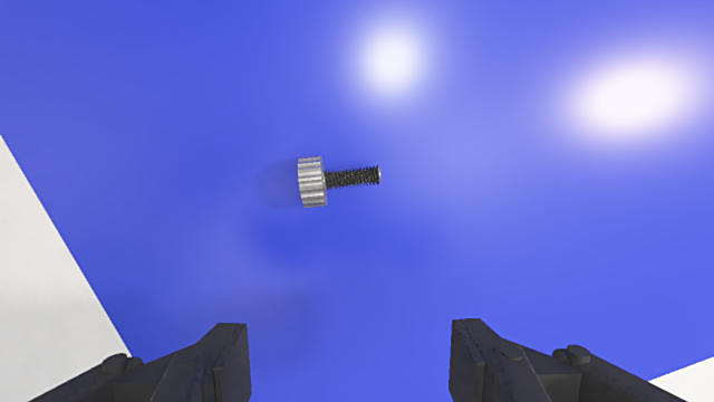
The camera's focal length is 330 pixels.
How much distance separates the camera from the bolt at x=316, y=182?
Around 11.6 cm
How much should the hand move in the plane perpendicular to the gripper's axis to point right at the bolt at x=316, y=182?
Left by 1.2 cm, then up by 4.6 cm
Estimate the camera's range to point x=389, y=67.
Around 12.8 cm
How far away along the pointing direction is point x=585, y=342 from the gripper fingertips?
Around 4.8 cm
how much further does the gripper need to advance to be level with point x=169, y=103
Around 4.8 cm
